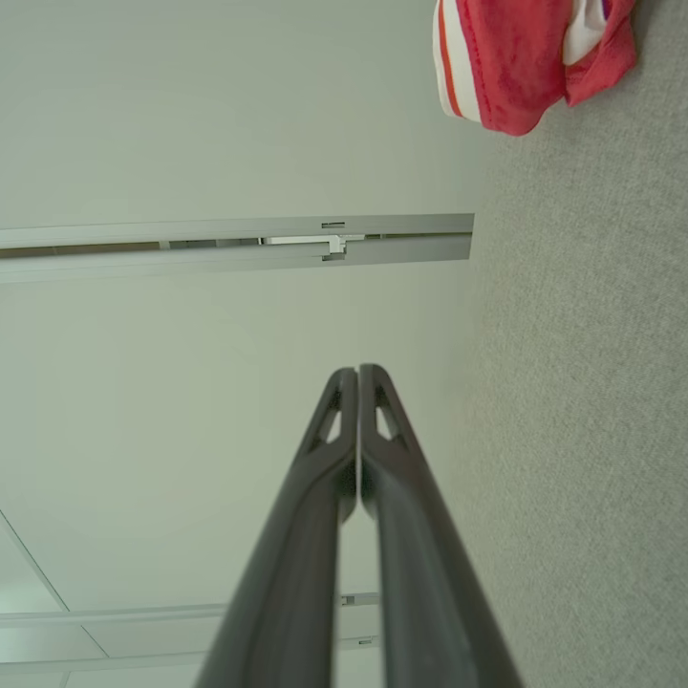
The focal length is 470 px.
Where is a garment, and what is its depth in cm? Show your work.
Location: (528, 57)
Edges: (435, 68), (632, 68)
Apparent span = 632 - 435 = 197 px
Physical span ≈ 8.2 cm
Distance = focal length · physical span / apparent span = 470 · 8.2 / 197 = 19.6 cm
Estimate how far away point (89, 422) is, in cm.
88.4
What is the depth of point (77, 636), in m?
1.31
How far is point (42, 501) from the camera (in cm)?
99.1
